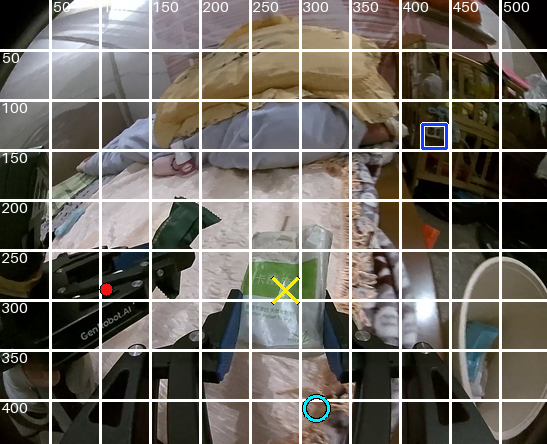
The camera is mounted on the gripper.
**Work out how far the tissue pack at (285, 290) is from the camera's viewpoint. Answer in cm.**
About 11.1 cm

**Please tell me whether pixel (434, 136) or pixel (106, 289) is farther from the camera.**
Pixel (434, 136)

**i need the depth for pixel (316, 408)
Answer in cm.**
About 12.4 cm

